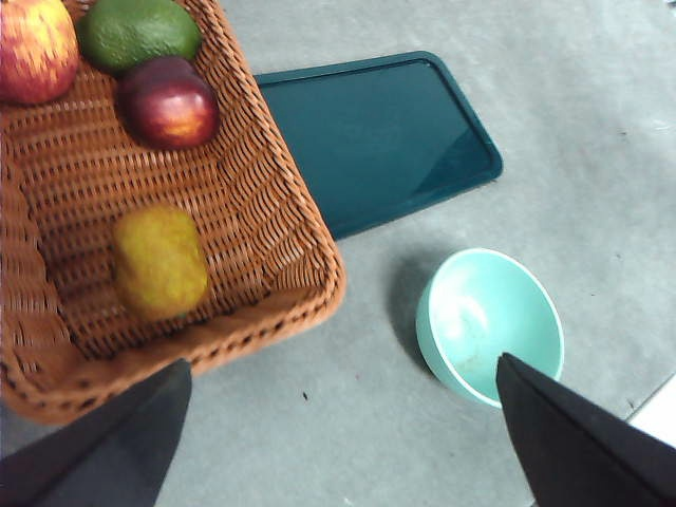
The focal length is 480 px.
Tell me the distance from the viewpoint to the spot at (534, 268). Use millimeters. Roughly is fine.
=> 474 mm
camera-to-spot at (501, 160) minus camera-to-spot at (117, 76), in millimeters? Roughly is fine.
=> 154 mm
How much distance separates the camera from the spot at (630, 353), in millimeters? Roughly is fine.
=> 479 mm
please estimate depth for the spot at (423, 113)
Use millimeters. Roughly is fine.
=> 490 mm
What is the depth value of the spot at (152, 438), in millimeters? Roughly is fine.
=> 102 mm
